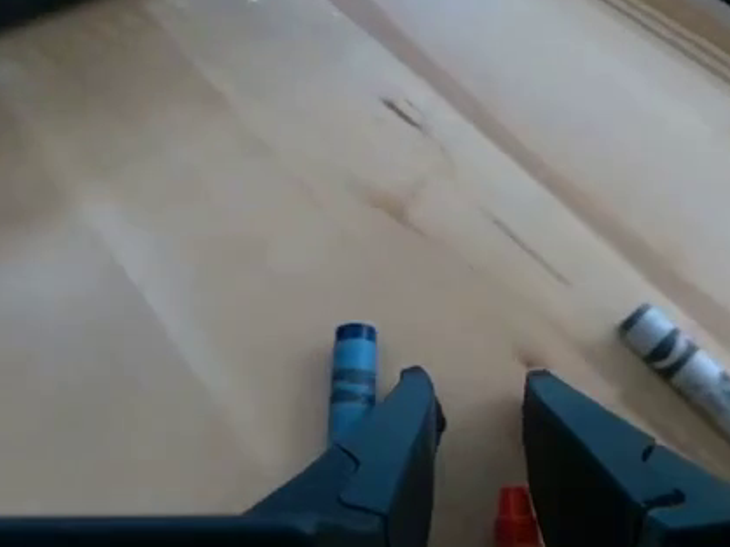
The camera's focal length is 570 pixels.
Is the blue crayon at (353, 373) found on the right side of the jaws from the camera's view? No
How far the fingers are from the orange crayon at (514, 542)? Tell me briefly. Estimated at 3.0 cm.
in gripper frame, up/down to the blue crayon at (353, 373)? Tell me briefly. Should be 1.2 cm up.
